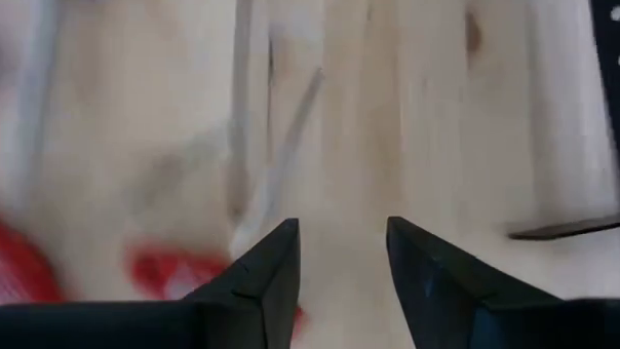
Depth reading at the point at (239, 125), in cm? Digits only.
15
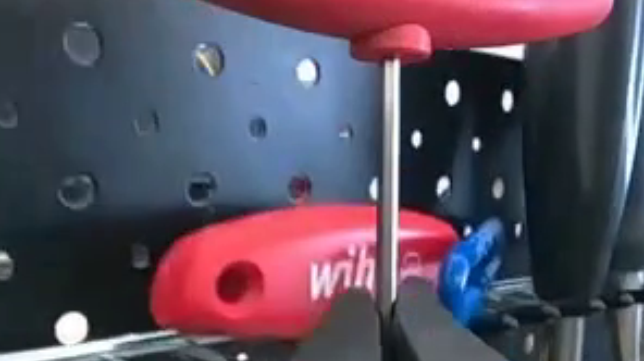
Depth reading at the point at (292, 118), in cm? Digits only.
16
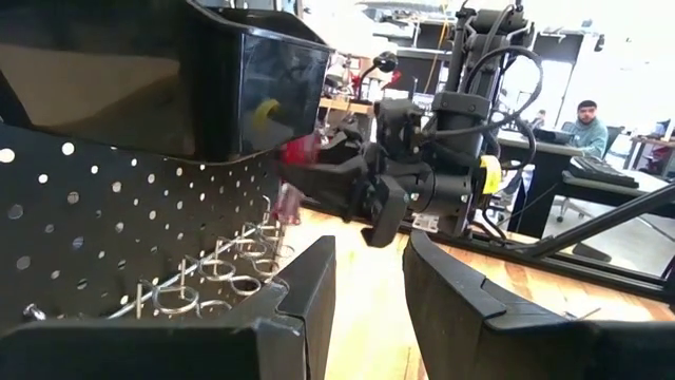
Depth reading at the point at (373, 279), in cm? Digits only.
52
